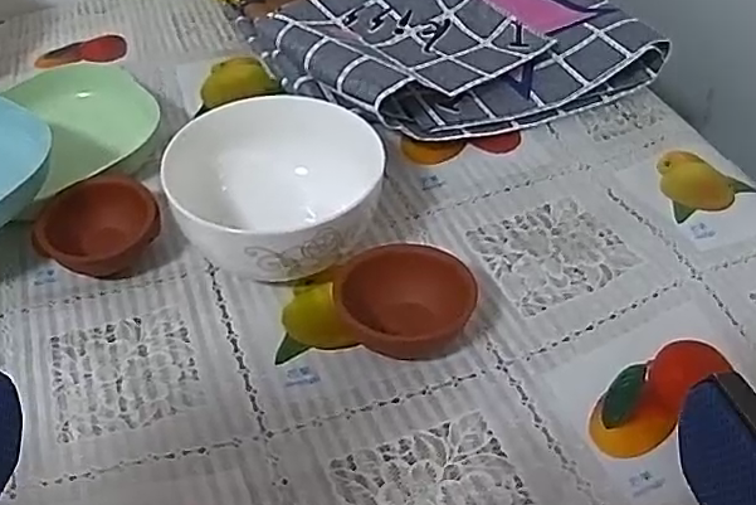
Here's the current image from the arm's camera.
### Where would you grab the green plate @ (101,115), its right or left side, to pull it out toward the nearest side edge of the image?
Left

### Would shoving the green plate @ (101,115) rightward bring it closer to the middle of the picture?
Yes

